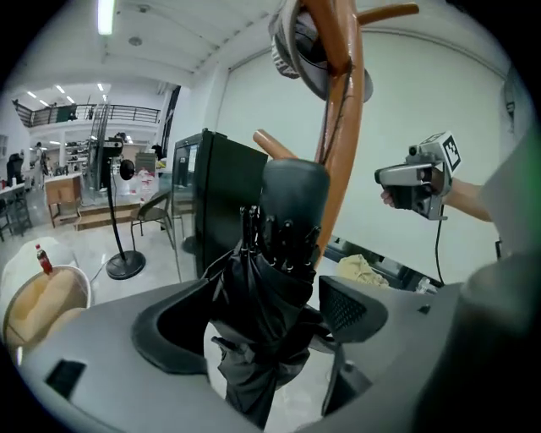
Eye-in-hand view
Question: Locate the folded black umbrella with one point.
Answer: (x=269, y=279)

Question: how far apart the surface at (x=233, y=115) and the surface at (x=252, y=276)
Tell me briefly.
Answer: Around 71.6in.

